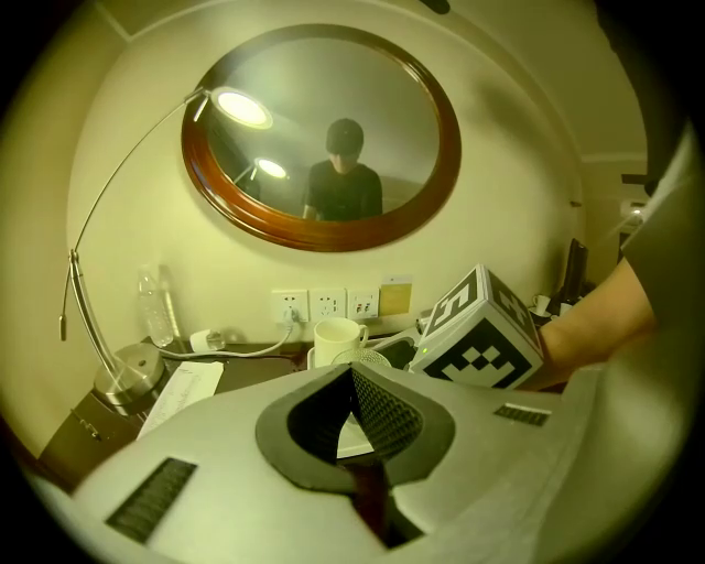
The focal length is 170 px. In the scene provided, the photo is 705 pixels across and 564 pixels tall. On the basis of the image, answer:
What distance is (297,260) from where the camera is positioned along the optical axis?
0.389 metres

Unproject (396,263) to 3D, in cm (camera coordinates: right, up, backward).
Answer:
(13.3, 4.0, -44.8)

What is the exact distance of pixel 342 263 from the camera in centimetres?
41.4

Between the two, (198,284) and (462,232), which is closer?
(198,284)

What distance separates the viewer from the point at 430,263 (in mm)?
474

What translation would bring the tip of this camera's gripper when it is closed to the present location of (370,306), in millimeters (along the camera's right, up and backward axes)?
(55, -25, -342)

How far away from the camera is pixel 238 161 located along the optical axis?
298 mm

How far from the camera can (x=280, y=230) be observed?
0.340m

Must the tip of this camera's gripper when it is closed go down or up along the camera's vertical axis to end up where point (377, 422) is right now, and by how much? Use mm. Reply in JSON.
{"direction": "down", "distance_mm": 28}

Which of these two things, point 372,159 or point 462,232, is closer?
point 372,159

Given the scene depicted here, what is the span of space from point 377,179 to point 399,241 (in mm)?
173

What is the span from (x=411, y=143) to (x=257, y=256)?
1.652ft

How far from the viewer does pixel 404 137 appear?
1.183 feet

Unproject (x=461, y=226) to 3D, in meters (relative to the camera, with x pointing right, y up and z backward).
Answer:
(0.370, 0.170, -0.472)

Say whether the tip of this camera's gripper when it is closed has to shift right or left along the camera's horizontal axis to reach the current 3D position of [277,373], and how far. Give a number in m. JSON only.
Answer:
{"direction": "left", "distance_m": 0.156}

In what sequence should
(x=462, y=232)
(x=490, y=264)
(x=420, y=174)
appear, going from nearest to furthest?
(x=420, y=174) < (x=462, y=232) < (x=490, y=264)

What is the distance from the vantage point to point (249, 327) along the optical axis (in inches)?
15.55

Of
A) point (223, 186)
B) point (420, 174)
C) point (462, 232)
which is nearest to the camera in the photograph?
point (223, 186)

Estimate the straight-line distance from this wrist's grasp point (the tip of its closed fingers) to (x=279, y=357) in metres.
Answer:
0.329

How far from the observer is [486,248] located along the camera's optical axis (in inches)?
20.48

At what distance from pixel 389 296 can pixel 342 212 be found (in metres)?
0.263

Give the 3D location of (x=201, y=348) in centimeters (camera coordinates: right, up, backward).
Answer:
(-35.1, -16.9, -30.4)

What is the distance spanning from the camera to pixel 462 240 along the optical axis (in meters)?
0.485

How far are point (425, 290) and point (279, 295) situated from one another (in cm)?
42.3

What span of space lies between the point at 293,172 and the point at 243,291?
1.011 ft

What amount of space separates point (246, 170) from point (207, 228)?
16.6cm

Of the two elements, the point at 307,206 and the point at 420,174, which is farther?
the point at 420,174
